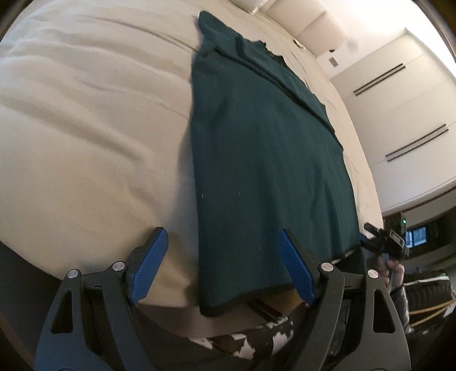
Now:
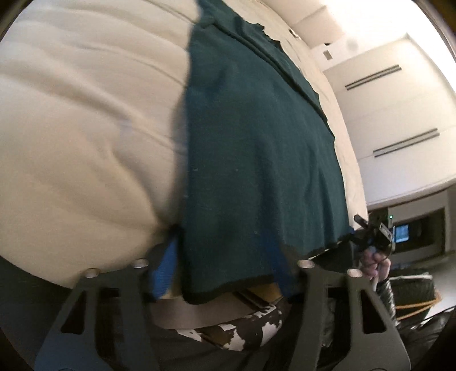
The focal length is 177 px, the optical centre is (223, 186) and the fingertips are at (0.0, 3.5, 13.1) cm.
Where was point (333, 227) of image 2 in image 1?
[340, 238]
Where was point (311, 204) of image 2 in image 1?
[317, 218]
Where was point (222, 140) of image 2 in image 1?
[224, 167]
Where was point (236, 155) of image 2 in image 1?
[238, 178]
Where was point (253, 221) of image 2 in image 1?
[258, 238]
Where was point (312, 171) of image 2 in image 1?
[318, 186]
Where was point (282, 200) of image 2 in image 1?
[286, 218]
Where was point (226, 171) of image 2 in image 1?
[230, 195]
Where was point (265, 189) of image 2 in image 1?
[269, 208]
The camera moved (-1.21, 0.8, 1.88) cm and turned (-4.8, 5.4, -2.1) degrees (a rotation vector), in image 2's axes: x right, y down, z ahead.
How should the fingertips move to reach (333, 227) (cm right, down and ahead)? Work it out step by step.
Match in image 1: (340, 238)
Lens distortion: too large to triangulate
Depth: about 27.6 cm
Right of the camera: about 20.5 cm
Down from the camera: about 7.6 cm
From the fingertips = (right, down, depth) - fingertips = (20.5, 7.6, 27.6) - (0.0, 3.5, 13.1) = (20.5, 4.1, 14.5) cm
Between the fingers? no
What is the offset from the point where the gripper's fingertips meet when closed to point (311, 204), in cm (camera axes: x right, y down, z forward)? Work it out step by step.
Match in image 1: (317, 218)
Lens distortion: too large to triangulate
Depth: about 24.4 cm
Right of the camera: about 13.4 cm
Down from the camera: about 2.8 cm
From the fingertips = (right, down, depth) - fingertips = (13.4, 2.8, 24.4) - (0.0, 3.5, 13.1) = (13.4, -0.7, 11.3) cm
Between the fingers? no
